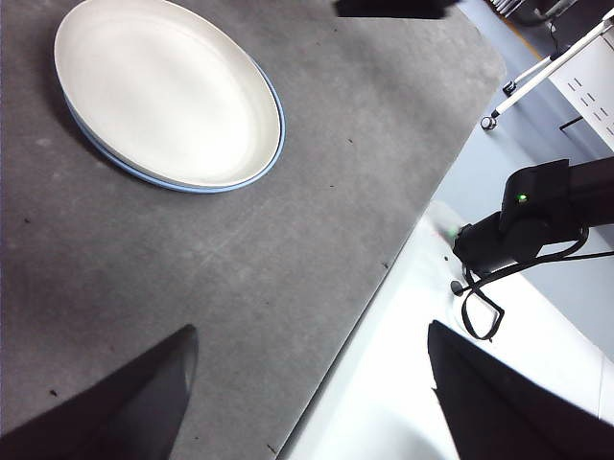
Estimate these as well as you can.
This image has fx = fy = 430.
how far the white plate located at x=169, y=96 from gripper fingers
14.2 inches
